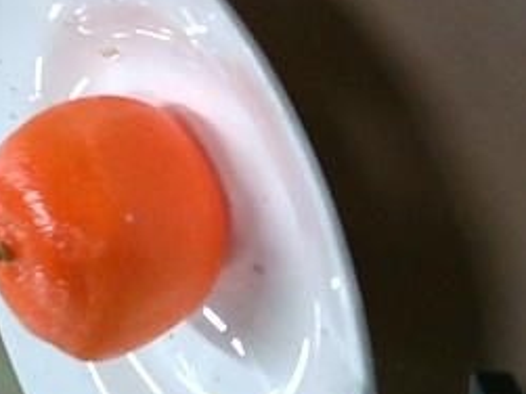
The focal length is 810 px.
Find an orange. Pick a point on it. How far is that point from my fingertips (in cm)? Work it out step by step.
Where the fingertips would meet: pixel (238, 389), depth: about 16.4 cm
Orange: pixel (103, 193), depth: about 21.5 cm
Ahead = object depth - fingertip depth = 21.5 - 16.4 = 5.1 cm
Right of the fingertips: about -3.9 cm
Down from the fingertips: about -3.3 cm
Distance = sqrt(ahead^2 + right^2 + down^2) = sqrt(5.1^2 + (-3.9)^2 + (-3.3)^2) = 7.2 cm
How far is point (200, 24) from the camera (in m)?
0.21
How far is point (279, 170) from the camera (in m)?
0.21
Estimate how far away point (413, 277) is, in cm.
19.9
